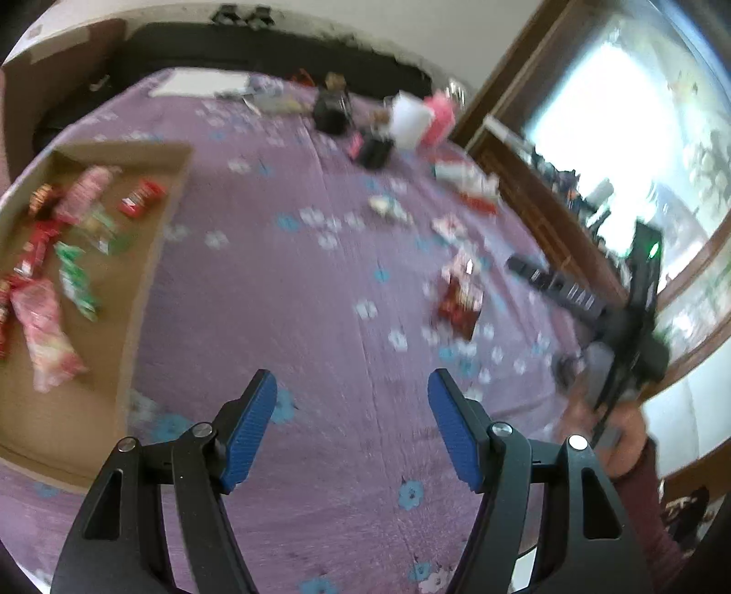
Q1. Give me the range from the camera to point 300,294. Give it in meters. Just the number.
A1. 0.221

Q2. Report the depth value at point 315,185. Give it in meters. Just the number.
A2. 0.312

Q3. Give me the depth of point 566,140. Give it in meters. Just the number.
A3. 1.040

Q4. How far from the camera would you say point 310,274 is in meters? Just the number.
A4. 0.237

